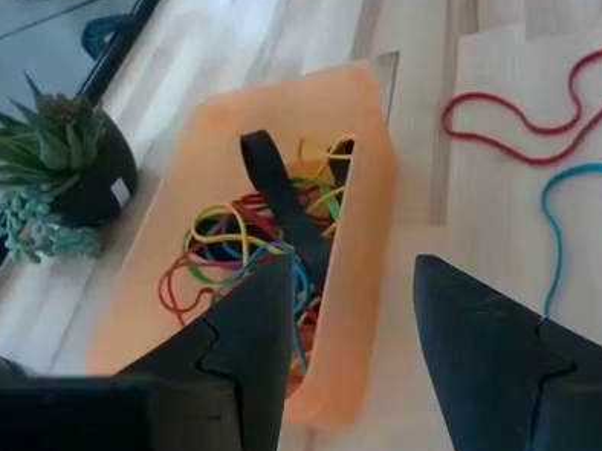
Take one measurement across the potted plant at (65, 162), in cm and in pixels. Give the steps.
Actual size ≈ 10.5 cm
Edges: (2, 214), (114, 124)
Size in pixels = √((114 − 2)² + (214 − 124)²) = 144 px
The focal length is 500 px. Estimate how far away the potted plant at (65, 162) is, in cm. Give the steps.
Depth = focal length × actual size ÷ size in pixels = 500 × 10.5 ÷ 144 = 36.5 cm
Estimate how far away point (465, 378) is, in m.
0.080
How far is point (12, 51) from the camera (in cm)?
348.5
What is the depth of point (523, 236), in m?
0.244
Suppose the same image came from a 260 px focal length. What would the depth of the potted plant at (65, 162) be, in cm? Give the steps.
Depth = focal length × actual size ÷ size in pixels = 260 × 10.5 ÷ 144 = 19.0 cm
